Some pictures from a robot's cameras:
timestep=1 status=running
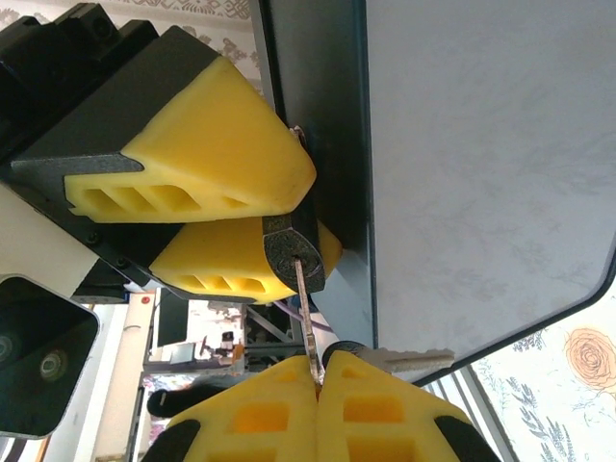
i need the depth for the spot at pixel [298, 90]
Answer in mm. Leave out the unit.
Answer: 113
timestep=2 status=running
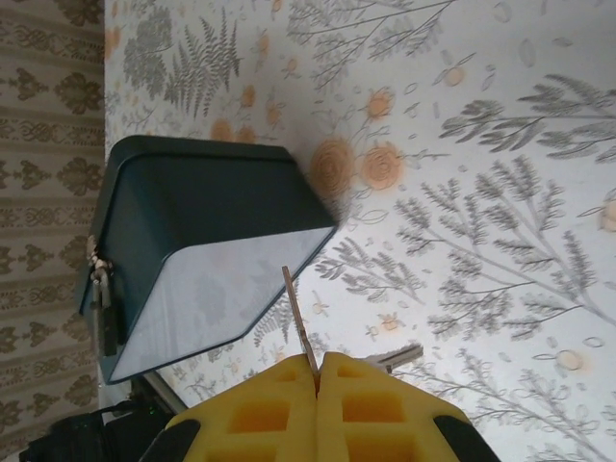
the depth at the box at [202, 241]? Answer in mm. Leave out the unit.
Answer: 185
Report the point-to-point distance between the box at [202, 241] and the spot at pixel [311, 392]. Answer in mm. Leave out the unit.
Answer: 128
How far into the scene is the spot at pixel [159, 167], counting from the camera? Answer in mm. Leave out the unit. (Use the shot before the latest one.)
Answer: 80
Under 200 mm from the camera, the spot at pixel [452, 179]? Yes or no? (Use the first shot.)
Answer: yes
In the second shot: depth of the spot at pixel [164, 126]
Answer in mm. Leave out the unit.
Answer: 449
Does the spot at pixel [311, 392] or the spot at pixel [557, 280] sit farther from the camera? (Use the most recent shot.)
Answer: spot at pixel [557, 280]
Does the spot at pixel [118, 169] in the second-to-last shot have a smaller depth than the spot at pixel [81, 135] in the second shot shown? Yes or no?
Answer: yes
